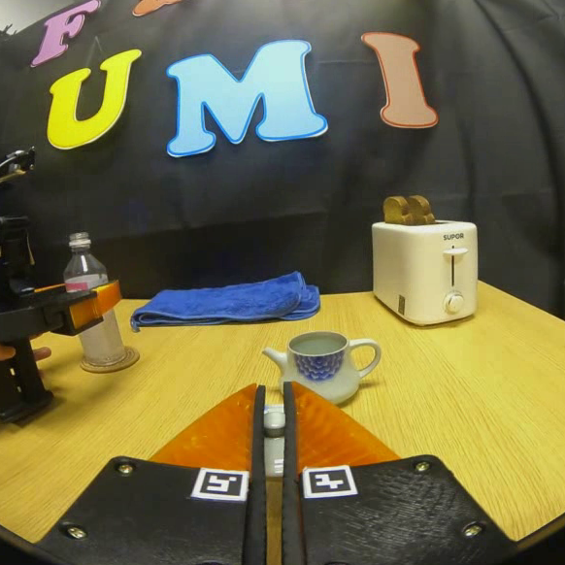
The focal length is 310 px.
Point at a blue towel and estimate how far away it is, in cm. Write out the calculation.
Position in the image: (228, 302)
Edge pixels: (142, 305), (319, 295)
Size in pixels = sqrt((319 - 142)^2 + (305 - 295)^2) = 177 px
Physical size ≈ 34.7 cm
Depth = focal length * physical size / size in pixels = 310 * 34.7 / 177 = 60.8 cm
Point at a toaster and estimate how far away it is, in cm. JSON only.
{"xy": [424, 270], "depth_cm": 40.5}
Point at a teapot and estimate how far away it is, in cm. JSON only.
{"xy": [325, 364], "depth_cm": 26.4}
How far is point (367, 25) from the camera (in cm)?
55.9
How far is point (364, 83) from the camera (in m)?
0.59
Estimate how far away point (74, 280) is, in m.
0.33
